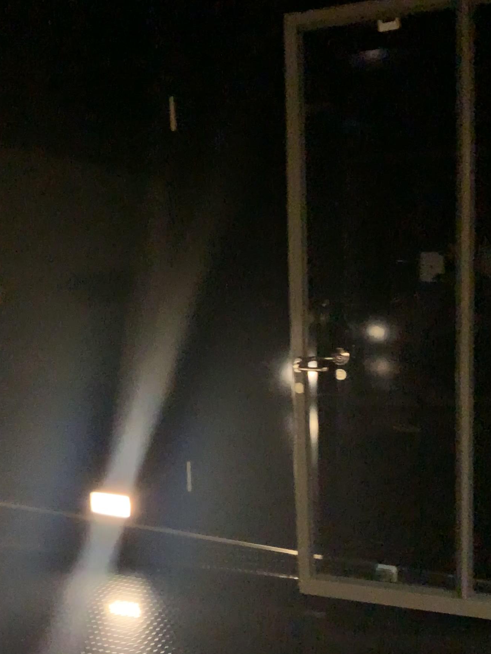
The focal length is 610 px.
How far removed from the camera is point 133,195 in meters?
3.12

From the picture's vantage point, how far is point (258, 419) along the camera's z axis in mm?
2997

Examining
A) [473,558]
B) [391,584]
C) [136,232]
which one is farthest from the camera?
[136,232]

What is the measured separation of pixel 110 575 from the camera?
320 centimetres

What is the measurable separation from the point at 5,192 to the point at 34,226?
0.86 feet

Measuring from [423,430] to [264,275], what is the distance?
1.00 meters

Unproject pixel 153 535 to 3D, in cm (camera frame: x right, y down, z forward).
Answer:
(-50, 114, 332)

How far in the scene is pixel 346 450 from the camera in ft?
9.30

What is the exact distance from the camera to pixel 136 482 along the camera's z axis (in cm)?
331

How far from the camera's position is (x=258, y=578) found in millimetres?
2949

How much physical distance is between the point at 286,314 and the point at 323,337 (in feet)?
0.67

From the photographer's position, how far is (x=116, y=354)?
129 inches

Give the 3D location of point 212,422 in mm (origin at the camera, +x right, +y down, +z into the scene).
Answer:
(-167, 490, 3113)

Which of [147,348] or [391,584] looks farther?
[147,348]

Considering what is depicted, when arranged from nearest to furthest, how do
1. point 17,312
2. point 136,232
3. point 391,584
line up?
1. point 391,584
2. point 136,232
3. point 17,312

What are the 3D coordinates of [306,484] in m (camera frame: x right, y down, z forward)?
(0.29, 0.76, 2.92)

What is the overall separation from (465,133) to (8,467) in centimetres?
309

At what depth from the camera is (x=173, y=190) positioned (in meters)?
3.02

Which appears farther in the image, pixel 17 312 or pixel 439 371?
pixel 17 312

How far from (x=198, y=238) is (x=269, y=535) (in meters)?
1.52

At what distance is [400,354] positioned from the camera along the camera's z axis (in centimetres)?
267

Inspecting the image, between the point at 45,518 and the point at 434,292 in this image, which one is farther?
the point at 45,518

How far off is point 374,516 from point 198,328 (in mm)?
1220
